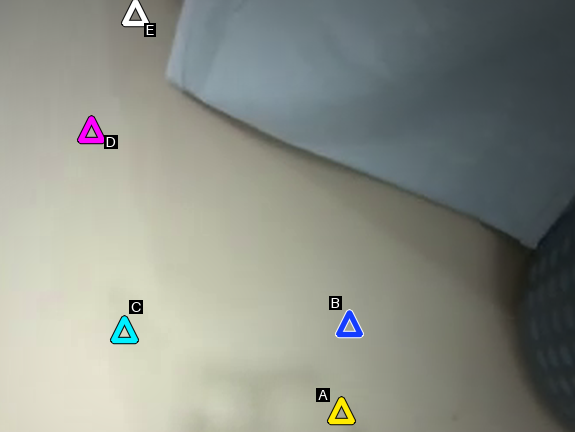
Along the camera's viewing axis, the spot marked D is 45.3 cm out.
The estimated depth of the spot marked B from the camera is 42.1 cm.
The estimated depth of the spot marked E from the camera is 48.7 cm.
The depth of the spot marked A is 40.3 cm.
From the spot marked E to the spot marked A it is 34.7 cm.
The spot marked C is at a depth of 40.9 cm.
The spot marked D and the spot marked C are 15.2 cm apart.
